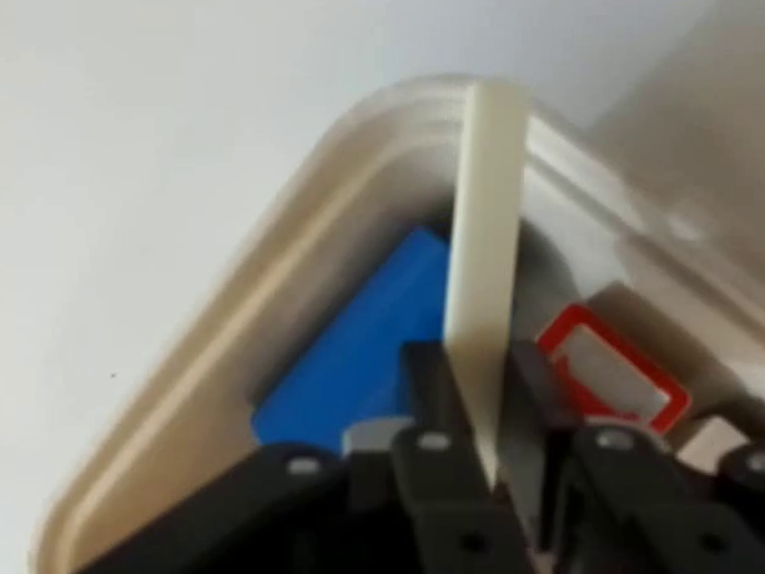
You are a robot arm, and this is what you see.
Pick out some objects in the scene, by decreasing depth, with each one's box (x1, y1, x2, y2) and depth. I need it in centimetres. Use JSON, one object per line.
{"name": "blue box", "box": [252, 228, 449, 452], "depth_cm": 19.4}
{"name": "red and white box", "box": [537, 303, 690, 434], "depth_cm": 18.4}

